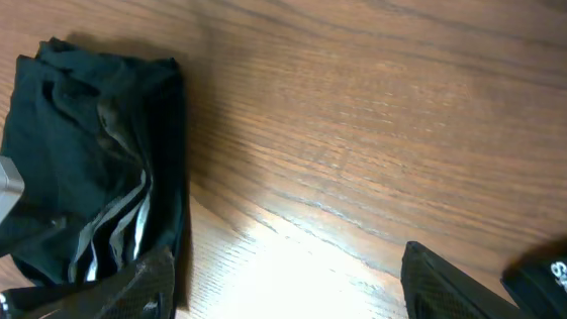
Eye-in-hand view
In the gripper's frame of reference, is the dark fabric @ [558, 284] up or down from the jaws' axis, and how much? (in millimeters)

down by 93 millimeters

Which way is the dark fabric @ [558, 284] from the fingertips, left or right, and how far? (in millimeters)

right by 174 millimeters

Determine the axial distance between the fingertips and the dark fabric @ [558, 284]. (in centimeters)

8.2 centimeters

